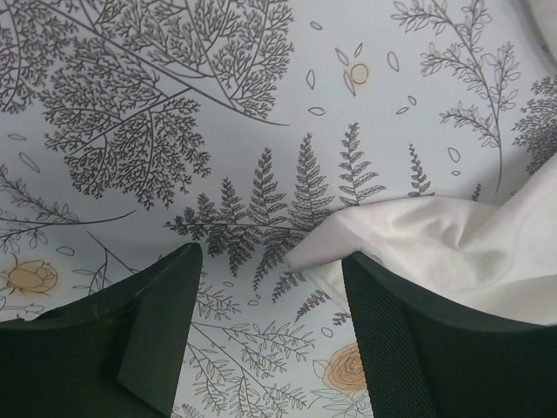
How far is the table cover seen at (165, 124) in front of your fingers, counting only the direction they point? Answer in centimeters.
Estimated 2.6 cm.
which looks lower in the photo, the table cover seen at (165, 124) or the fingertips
In the photo, the fingertips appear lower than the table cover seen at (165, 124).
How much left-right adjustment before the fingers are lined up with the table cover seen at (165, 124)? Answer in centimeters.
Around 3.9 cm left.
